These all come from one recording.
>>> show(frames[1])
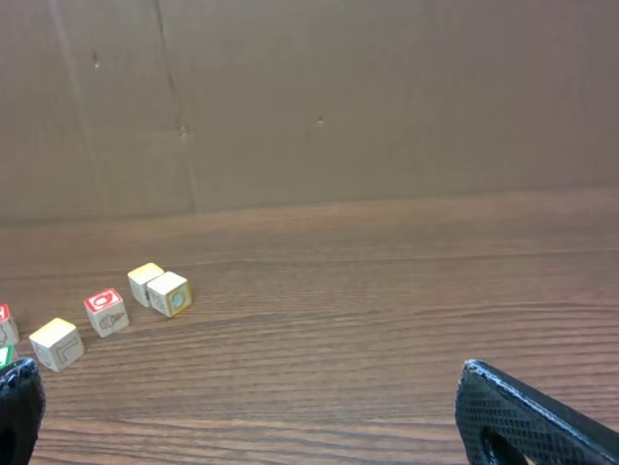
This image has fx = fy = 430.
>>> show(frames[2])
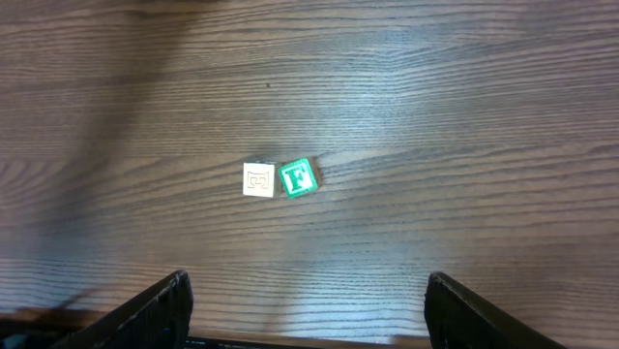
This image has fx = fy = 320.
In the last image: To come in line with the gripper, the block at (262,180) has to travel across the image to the right.
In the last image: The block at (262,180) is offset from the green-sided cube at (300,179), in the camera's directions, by 36 mm to the left, 1 mm down and 7 mm forward.
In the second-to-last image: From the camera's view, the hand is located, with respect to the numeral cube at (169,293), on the right.
